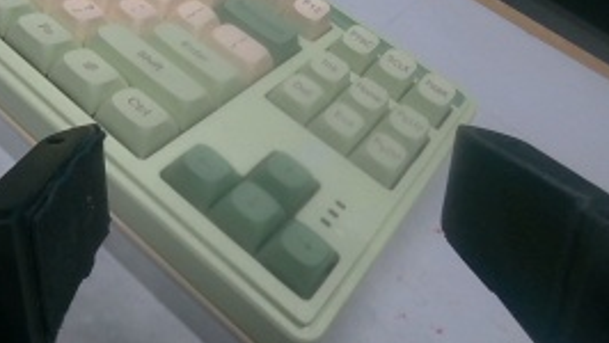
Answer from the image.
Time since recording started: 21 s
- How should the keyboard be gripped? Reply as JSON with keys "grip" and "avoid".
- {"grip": "hold the outer case by its edges", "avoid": "pressing or pulling on the keycaps"}
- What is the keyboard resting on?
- The keyboard is resting on a pale, whitish surface.
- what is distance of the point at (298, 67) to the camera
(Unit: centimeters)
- 20.7 cm
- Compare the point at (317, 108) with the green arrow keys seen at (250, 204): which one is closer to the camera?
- The green arrow keys seen at (250, 204)
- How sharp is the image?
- Soft and slightly blurry
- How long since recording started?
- 21 seconds
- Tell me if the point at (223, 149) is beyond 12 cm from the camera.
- Yes
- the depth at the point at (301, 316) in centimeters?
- 14.0 cm
